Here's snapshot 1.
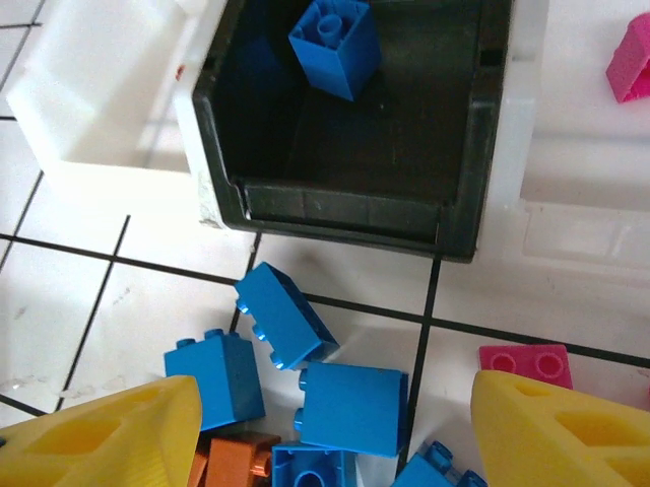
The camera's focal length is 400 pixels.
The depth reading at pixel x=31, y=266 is 279 mm.
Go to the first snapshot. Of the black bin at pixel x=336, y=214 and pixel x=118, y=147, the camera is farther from pixel x=118, y=147.
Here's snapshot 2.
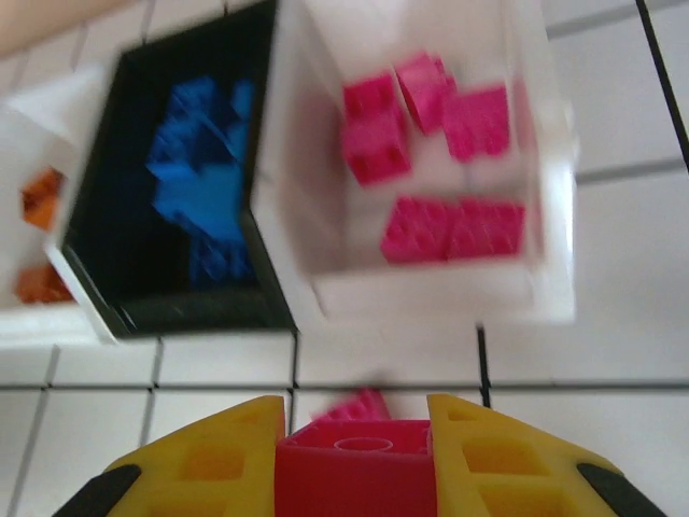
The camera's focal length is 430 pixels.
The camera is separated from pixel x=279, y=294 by 197 mm.
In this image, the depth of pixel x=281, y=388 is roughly 233 mm.
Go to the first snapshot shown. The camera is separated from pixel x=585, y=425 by 69 mm.
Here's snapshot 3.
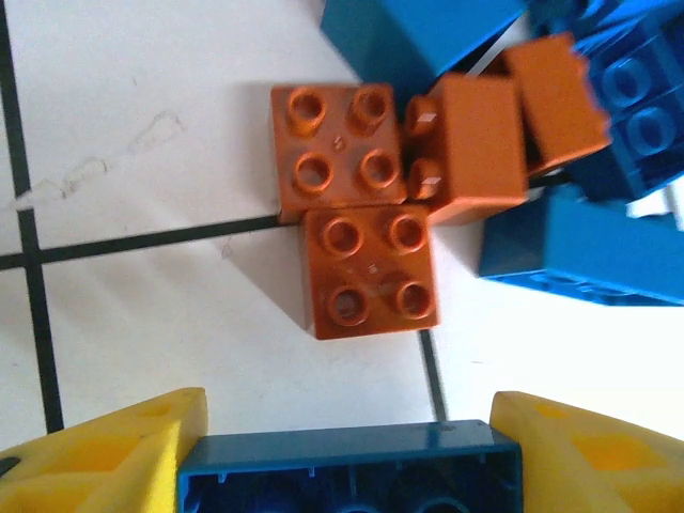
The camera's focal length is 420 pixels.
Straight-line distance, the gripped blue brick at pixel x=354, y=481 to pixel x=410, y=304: 43 mm.
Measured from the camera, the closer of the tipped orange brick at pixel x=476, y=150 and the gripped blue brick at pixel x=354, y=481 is the gripped blue brick.
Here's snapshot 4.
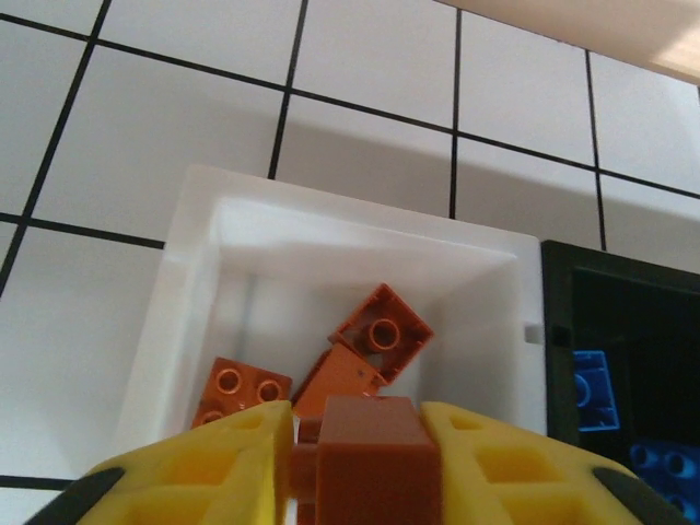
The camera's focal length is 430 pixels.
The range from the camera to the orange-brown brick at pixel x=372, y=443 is 70 mm.
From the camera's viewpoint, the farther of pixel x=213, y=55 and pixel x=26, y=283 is pixel x=213, y=55.
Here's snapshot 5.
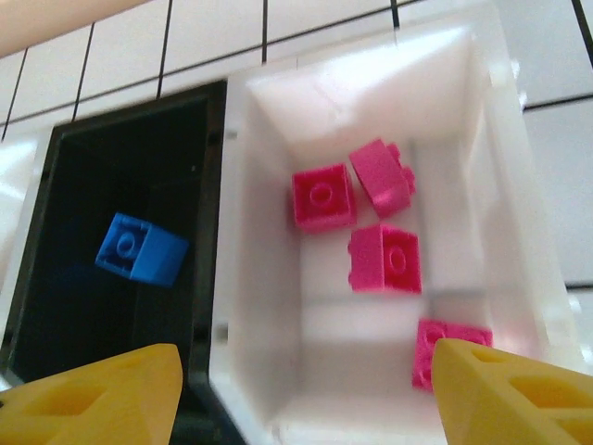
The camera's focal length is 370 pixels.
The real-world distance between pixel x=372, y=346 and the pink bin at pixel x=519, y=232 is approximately 102 mm.
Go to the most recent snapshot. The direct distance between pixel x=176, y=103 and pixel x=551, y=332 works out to 186 mm.
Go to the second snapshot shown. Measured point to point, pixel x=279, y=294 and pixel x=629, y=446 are 158 mm apart.
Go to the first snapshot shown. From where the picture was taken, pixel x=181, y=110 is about 173 mm away.
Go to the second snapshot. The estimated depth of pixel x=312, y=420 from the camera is 77 mm.
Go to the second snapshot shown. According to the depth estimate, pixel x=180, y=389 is 258 mm from the camera.
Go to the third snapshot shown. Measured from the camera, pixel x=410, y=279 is 103 mm away.
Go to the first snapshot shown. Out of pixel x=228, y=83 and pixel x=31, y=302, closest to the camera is pixel x=228, y=83.
